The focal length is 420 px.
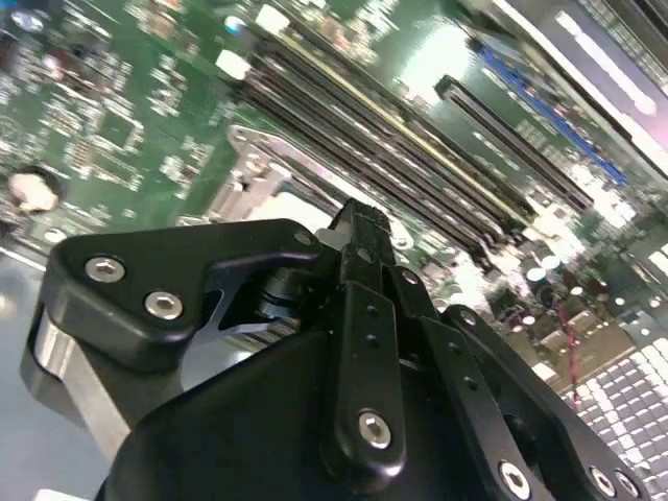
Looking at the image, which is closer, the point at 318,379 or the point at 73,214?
the point at 318,379

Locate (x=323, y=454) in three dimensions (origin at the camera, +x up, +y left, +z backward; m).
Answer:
(-0.032, 0.001, -0.064)

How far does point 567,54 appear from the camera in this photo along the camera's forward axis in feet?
0.322

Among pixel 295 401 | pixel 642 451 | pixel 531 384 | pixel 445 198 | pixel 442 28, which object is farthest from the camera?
pixel 642 451

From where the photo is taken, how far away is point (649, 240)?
20.4 centimetres

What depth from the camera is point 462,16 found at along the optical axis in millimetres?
155

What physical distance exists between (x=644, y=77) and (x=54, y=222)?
9.70 inches

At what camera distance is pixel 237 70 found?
0.150 meters

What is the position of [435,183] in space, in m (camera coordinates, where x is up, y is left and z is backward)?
(0.030, -0.048, -0.192)

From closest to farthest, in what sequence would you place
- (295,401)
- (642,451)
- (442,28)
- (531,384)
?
(295,401), (531,384), (442,28), (642,451)

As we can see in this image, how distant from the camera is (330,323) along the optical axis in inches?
3.73

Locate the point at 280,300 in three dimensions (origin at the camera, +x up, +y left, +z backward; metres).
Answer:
(-0.014, 0.014, -0.111)

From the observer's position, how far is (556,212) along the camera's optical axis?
0.202 metres

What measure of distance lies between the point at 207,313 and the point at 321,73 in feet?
0.371

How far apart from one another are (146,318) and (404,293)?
71 millimetres

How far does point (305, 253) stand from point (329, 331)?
2.6 centimetres

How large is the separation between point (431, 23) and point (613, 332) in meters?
0.180

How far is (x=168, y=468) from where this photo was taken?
2.08 inches

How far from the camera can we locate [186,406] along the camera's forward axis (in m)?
0.062

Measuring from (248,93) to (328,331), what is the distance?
118mm

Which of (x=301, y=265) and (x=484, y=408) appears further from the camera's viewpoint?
(x=301, y=265)

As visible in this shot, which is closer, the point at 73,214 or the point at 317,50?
the point at 317,50

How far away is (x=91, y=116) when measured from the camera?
179mm
